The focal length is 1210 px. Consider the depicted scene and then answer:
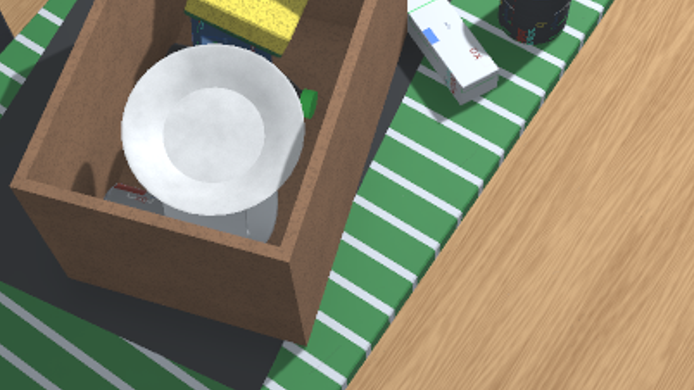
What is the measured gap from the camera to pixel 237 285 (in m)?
1.106

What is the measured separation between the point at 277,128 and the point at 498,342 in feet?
3.598

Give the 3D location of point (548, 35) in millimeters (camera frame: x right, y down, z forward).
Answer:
(216, -173, 1331)

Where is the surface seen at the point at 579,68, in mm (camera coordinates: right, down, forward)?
(441, -243, 2364)

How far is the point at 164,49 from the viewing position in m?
1.333

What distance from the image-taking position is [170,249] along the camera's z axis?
1.072m

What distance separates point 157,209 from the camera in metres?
1.204

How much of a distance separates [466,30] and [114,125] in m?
0.391

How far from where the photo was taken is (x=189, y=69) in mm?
1146

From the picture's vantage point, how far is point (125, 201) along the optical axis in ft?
3.967

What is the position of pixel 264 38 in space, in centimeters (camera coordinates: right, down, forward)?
(-8.3, -15.9, 122.5)

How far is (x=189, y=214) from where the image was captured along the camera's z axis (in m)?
1.147

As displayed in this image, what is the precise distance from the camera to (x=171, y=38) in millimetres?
1348

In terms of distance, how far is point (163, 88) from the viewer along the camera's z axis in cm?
114.0
